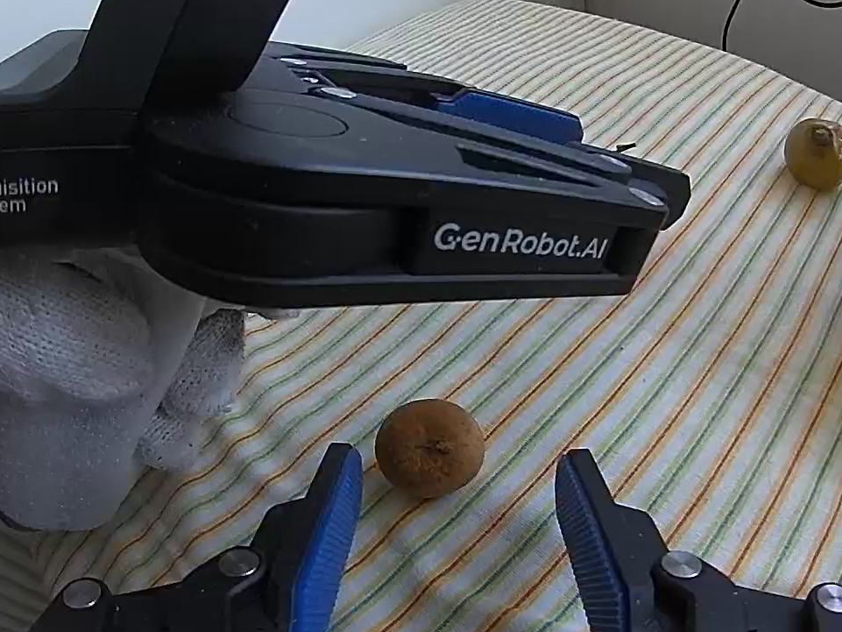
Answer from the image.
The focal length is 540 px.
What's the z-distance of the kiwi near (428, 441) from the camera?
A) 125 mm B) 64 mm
A) 125 mm
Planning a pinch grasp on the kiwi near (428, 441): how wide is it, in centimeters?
2.7 cm
